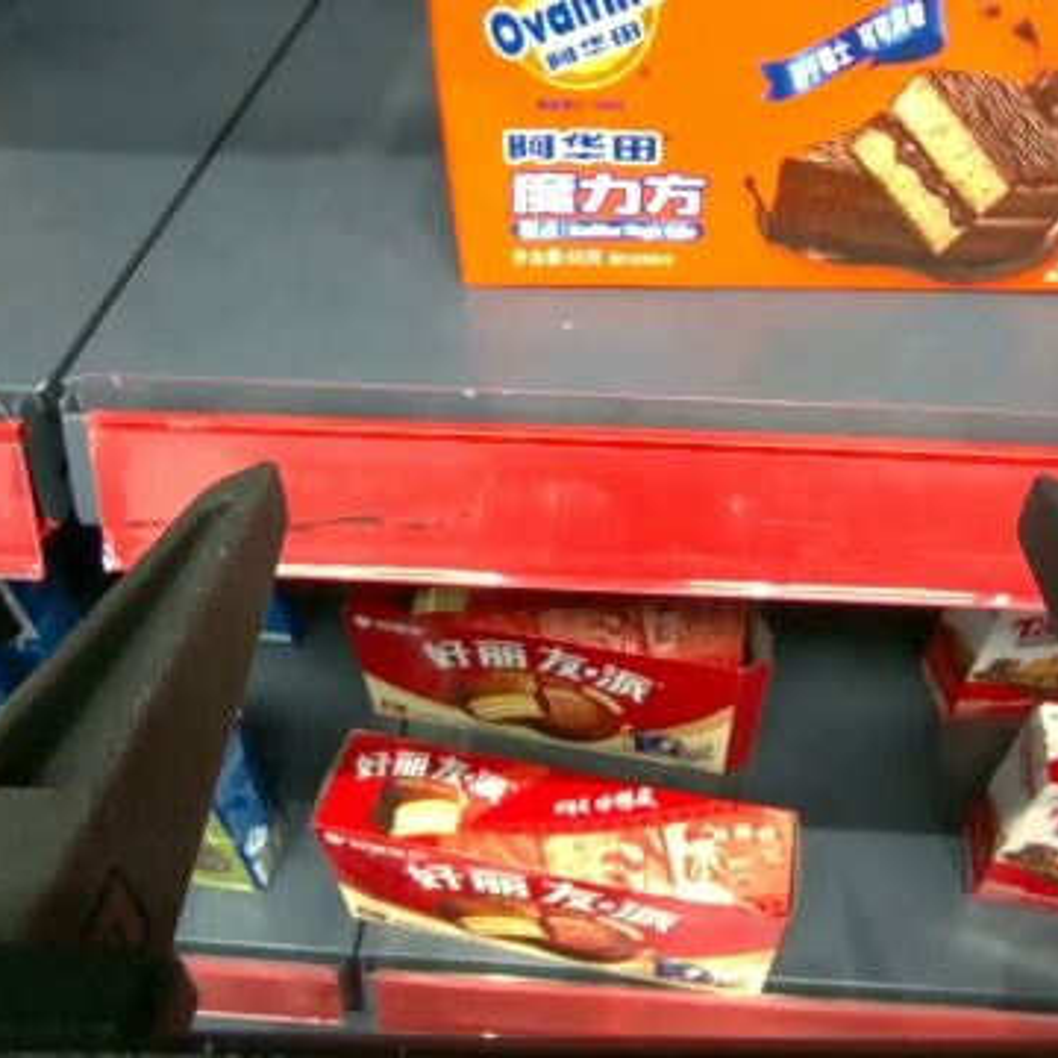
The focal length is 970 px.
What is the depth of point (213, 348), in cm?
24.9
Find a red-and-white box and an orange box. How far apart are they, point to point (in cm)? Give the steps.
Red-and-white box: pixel (612, 877), depth ~ 47.5 cm
Orange box: pixel (900, 145), depth ~ 23.7 cm
Offset in the image plane ~ 27.5 cm
Depth offset = 47.5 - 23.7 = 23.8 cm
Distance = sqrt(offset in the image plane**2 + depth offset**2) = sqrt(27.5**2 + 23.8**2) = 36.4 cm
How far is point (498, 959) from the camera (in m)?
0.548
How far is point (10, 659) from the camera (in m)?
0.620
